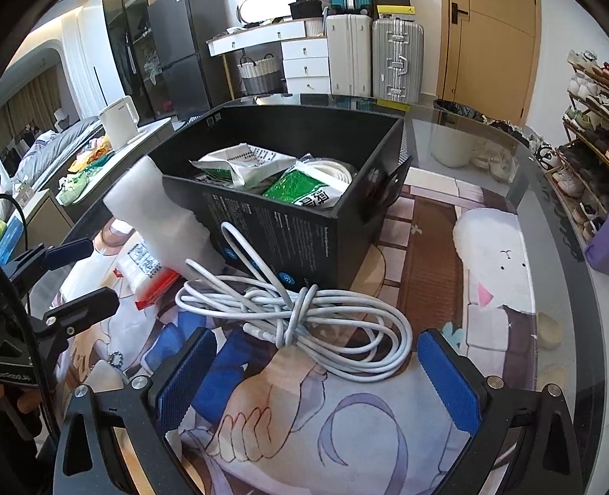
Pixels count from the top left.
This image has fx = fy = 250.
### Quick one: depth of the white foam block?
11.8cm

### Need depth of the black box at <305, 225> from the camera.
9.4cm

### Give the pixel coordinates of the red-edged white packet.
<145, 269>

